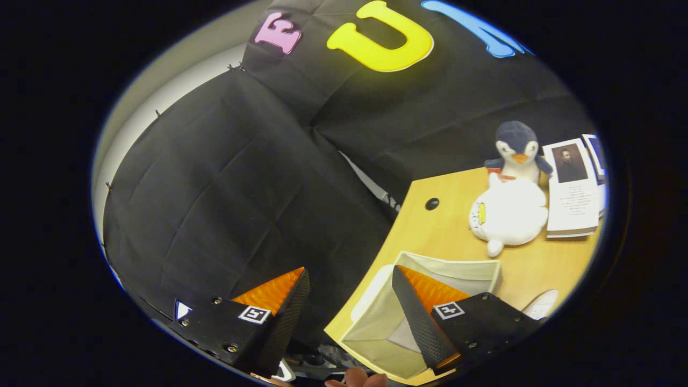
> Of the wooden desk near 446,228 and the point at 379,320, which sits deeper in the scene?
the wooden desk near 446,228
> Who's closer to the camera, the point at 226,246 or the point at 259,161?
the point at 226,246
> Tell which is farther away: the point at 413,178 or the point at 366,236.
the point at 366,236
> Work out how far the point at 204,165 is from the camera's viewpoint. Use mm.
707 millimetres
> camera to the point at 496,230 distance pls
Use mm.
255 millimetres
